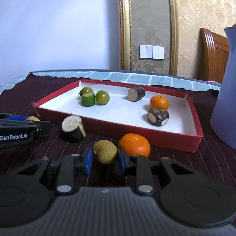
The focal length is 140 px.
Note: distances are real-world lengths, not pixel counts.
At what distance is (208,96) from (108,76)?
415 millimetres

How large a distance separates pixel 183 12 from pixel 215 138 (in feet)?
3.291

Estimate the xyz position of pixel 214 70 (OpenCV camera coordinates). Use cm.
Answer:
(73.1, -34.4, 80.9)

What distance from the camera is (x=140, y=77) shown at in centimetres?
55.6

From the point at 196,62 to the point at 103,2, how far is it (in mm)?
831

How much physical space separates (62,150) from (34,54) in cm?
107.9

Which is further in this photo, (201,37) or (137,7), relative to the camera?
(201,37)

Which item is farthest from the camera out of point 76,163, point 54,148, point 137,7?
point 137,7

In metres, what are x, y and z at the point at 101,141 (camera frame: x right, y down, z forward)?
(-0.017, 0.025, 0.143)

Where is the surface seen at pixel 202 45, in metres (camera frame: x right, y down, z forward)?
(0.686, -0.564, 0.839)

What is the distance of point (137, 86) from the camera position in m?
0.363

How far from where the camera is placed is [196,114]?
0.748 feet

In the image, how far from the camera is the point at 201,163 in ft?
0.565

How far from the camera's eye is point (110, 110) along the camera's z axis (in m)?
0.307

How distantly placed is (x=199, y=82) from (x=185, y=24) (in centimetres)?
61.3

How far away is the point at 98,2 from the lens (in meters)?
0.727

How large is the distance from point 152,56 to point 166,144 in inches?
31.89

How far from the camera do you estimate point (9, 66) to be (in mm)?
914

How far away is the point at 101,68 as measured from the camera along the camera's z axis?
0.986 meters

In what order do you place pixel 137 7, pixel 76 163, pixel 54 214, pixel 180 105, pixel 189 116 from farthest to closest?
pixel 137 7 → pixel 180 105 → pixel 189 116 → pixel 76 163 → pixel 54 214

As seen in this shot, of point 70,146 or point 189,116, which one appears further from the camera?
point 189,116

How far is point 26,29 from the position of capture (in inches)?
30.59

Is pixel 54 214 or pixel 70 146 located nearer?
pixel 54 214
